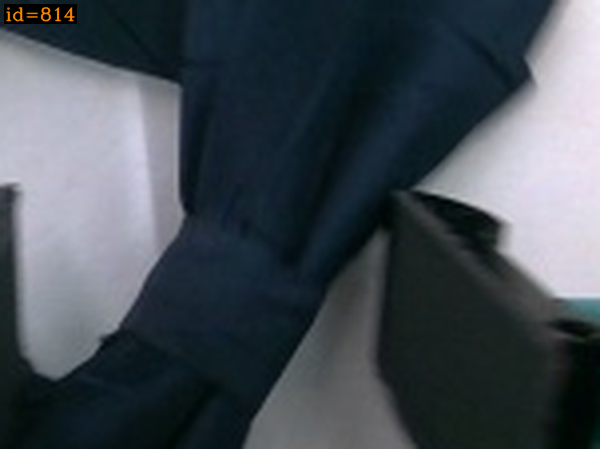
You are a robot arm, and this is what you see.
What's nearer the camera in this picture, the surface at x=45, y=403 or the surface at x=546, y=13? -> the surface at x=45, y=403
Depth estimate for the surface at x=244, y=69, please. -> 9.5 cm
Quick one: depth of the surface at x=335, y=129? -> 9.8 cm
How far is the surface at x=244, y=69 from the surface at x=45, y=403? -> 4.2 cm
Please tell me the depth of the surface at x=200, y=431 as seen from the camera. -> 9.2 cm
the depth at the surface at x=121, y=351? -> 9.2 cm
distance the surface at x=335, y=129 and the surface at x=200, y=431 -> 3.6 cm
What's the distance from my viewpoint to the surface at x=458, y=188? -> 10.8 cm
